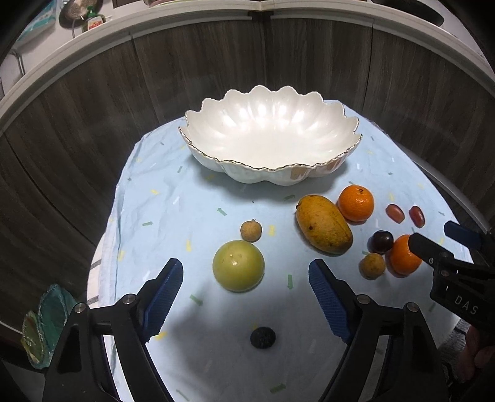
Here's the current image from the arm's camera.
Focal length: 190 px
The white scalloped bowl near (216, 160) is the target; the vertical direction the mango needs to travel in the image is up.
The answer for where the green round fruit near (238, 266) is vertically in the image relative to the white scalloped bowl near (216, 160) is down.
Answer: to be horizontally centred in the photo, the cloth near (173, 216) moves right.
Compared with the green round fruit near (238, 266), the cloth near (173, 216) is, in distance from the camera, farther.
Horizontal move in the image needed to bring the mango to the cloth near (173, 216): left.
